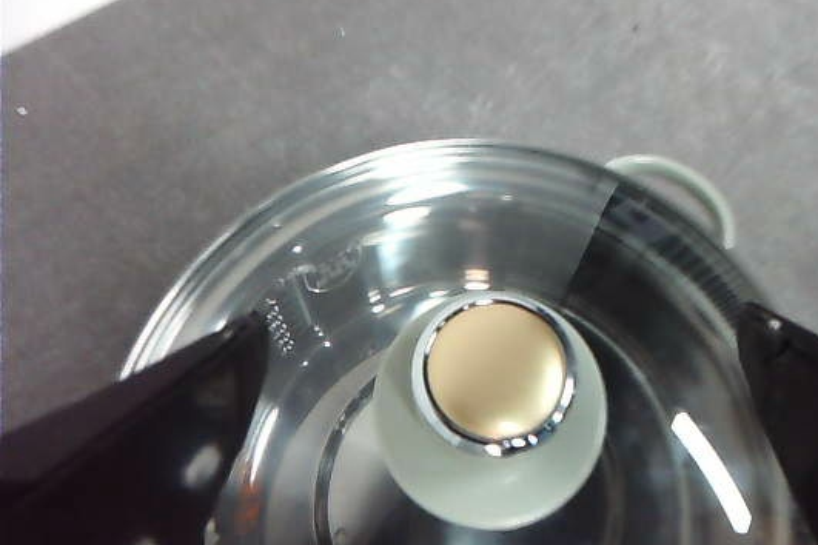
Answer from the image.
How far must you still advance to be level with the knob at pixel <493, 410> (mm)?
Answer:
That'd be 44mm.
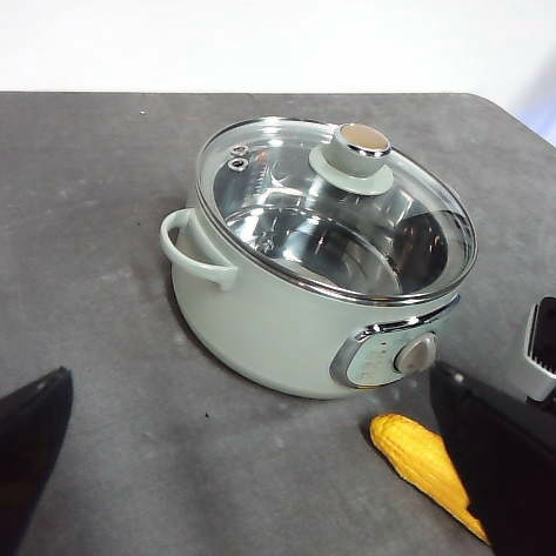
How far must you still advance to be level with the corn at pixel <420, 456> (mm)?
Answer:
That'd be 212mm.
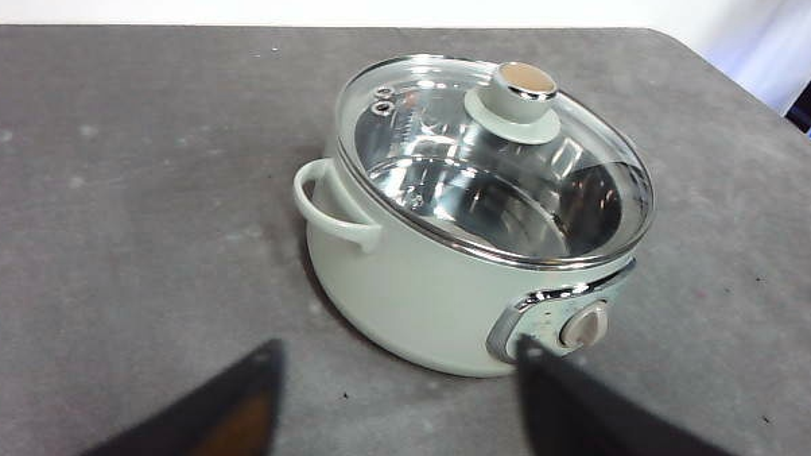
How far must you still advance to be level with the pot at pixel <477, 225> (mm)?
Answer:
That'd be 392mm.
